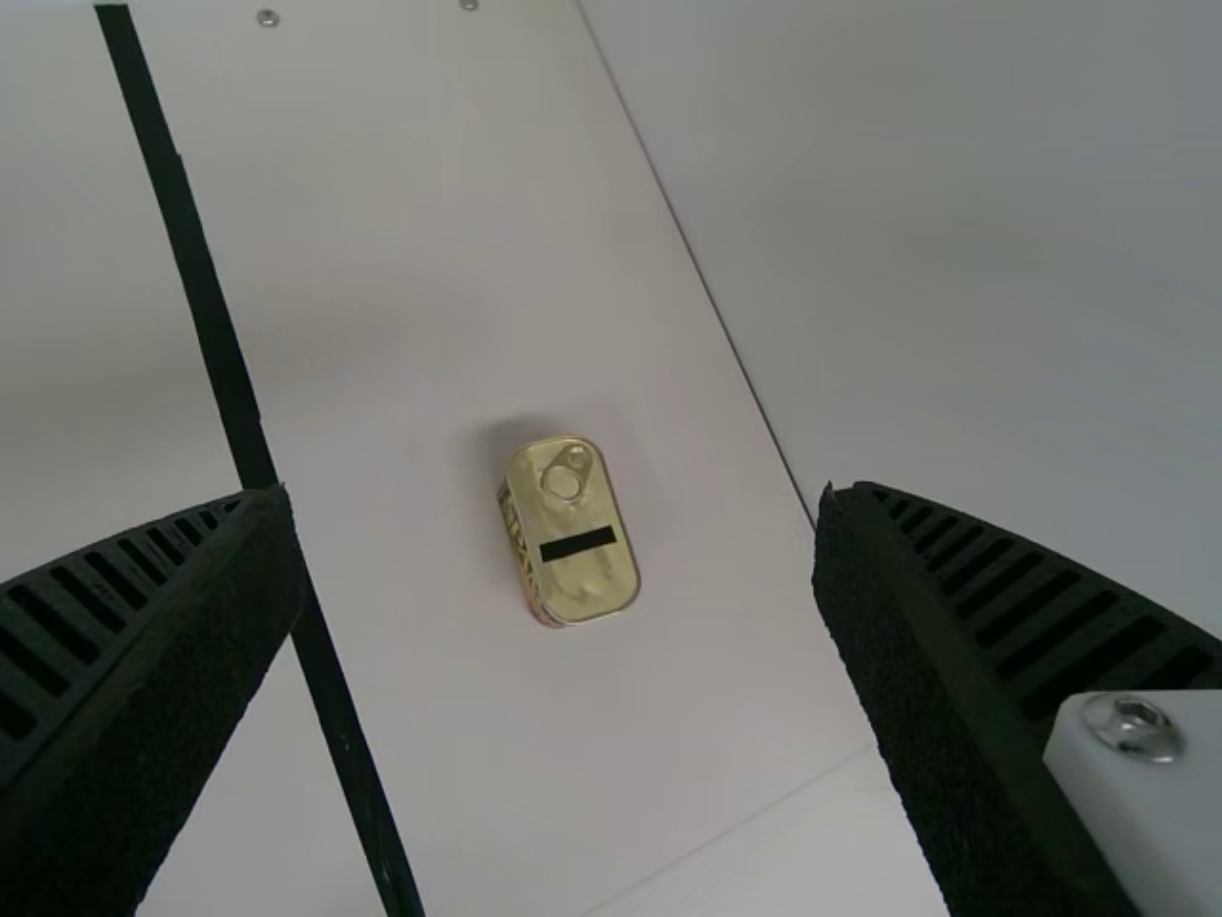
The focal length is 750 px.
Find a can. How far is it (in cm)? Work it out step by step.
Position in the image: (579, 574)
Edge pixels: (541, 442), (592, 620)
Size in the image = √((592 - 541)² + (620 - 442)²) = 185 px
True size ≈ 10.0 cm
Depth = focal length · true size / size in the image = 750 · 10.0 / 185 = 40.5 cm
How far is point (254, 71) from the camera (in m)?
0.482
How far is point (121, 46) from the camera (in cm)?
46.1
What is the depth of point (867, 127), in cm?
37.2
